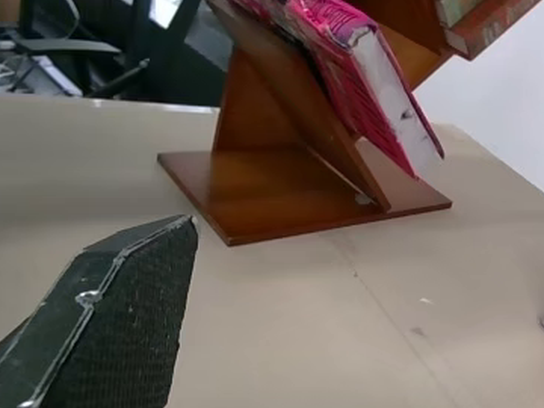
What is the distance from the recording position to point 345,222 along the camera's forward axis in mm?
568

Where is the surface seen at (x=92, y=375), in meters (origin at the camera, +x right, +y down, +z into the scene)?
(-0.020, 0.019, 0.070)

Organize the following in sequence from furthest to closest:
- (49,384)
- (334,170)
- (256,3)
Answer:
1. (334,170)
2. (256,3)
3. (49,384)

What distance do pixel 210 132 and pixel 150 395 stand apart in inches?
24.91

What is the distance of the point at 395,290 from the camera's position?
0.50m

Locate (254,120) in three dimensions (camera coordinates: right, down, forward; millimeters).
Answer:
(-18, -93, 654)

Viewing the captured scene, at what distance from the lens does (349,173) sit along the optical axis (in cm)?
60.6

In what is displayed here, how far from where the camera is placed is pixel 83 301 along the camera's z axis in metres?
0.07

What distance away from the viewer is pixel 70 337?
6.8 cm

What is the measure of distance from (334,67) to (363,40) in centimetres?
6.1

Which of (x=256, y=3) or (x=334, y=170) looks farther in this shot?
(x=334, y=170)

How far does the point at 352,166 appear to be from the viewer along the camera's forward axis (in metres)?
0.57

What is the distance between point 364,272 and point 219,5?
26.2cm

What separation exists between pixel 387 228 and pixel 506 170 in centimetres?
29.6

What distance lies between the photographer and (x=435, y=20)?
0.48 meters

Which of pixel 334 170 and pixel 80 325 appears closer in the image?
pixel 80 325

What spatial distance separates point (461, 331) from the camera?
18.38 inches

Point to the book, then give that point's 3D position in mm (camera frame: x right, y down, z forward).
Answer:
(327, 30), at (34, -106, 354)
